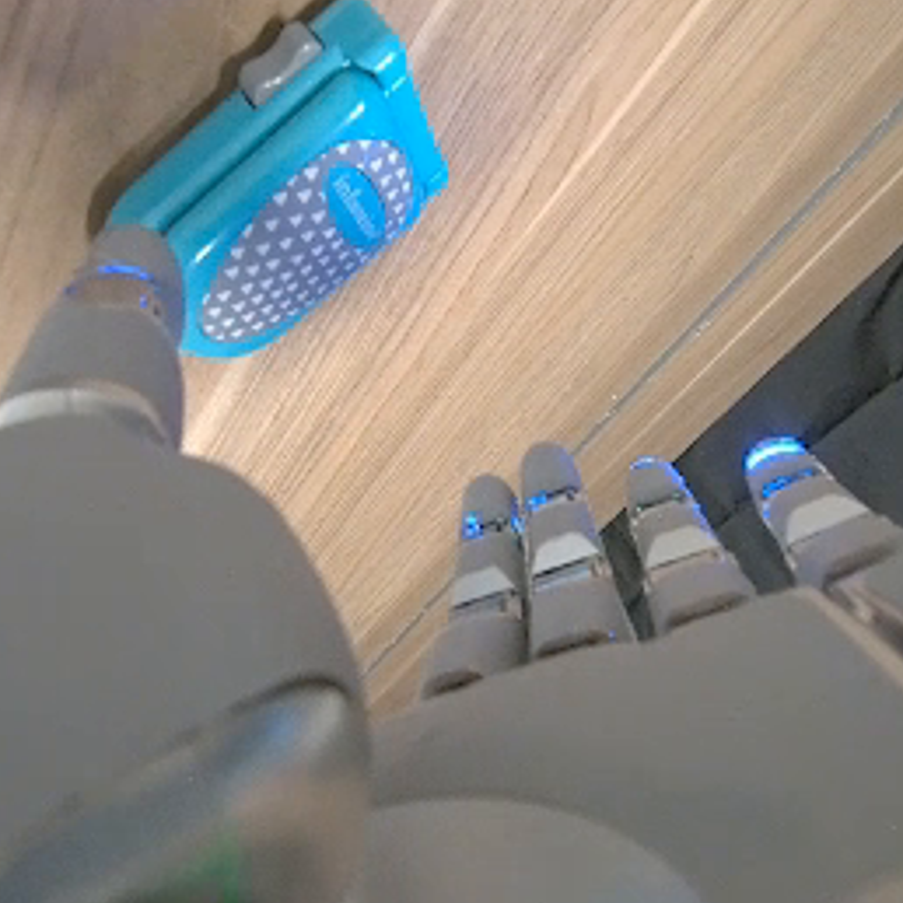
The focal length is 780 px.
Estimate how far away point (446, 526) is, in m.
0.519
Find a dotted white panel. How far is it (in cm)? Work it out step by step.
Pixel: (281, 260)
Opposite edges: (203, 332), (400, 154)
Span in the image = √((400 − 203)² + (332 − 154)²) = 266 px
Physical span ≈ 6.0 cm
Depth = focal length × physical span / span in the image = 780 × 6.0 / 266 = 17.6 cm
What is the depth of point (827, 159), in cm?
41.6
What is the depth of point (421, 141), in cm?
18.5
